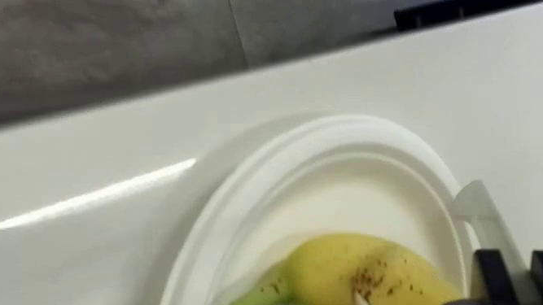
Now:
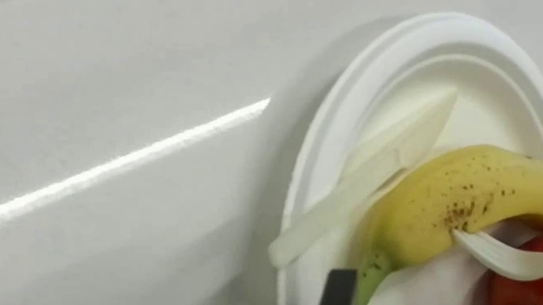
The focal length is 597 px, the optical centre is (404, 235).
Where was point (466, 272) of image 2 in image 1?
out of view
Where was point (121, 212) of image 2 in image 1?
out of view
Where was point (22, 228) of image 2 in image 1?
out of view
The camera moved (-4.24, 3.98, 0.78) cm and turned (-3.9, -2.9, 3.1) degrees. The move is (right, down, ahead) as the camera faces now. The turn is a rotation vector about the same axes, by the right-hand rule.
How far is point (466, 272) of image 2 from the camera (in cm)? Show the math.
Match in image 1: out of view, so can't triangulate
Estimated depth ≈ 32.0 cm
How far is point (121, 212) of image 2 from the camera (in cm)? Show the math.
Match in image 1: out of view, so can't triangulate
Estimated depth ≈ 18.8 cm
